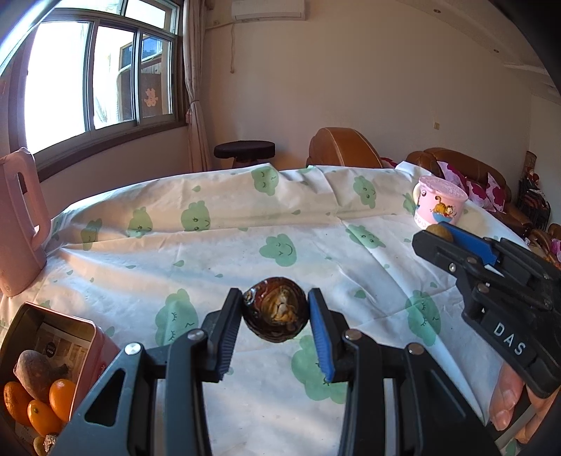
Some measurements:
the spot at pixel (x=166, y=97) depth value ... 158 centimeters
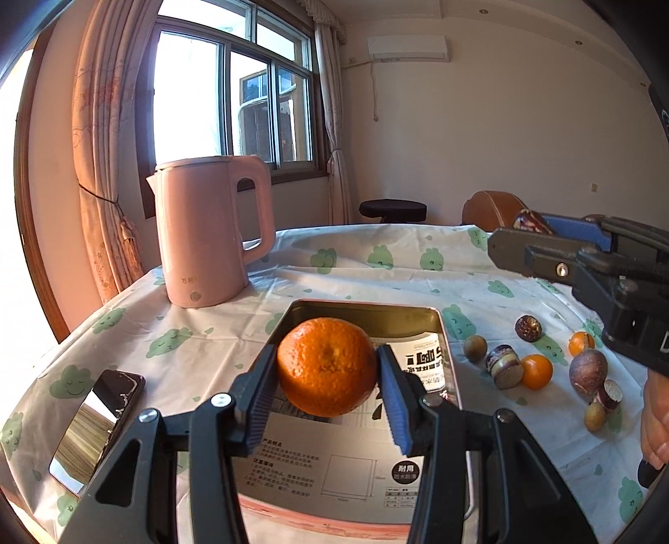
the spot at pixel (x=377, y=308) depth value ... 25 centimeters
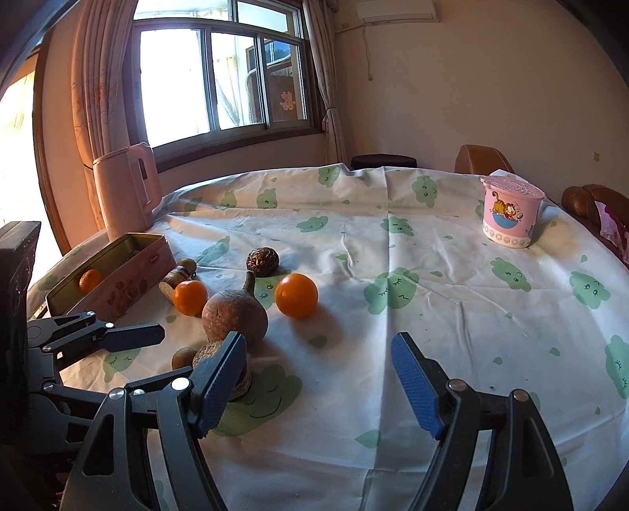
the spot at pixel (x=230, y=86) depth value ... 130 centimeters
